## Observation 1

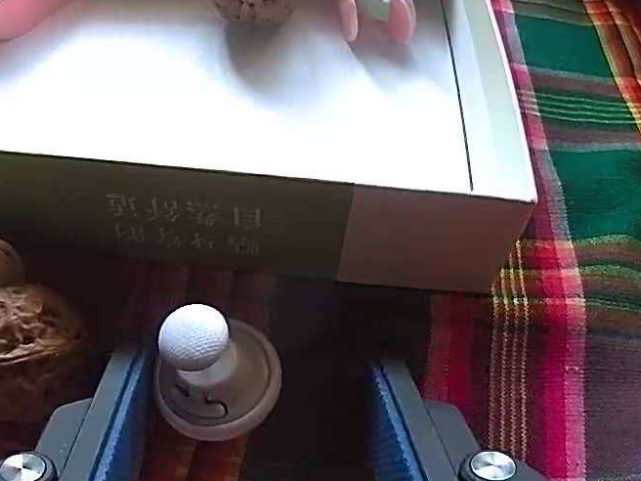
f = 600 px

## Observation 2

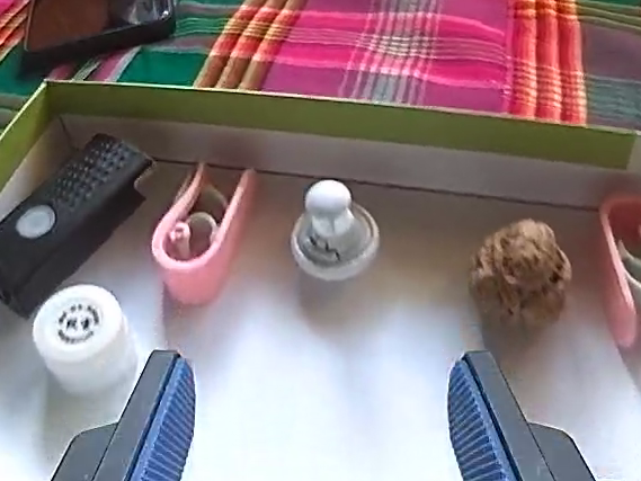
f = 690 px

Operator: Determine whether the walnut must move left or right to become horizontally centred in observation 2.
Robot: left
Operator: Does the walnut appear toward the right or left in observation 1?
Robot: left
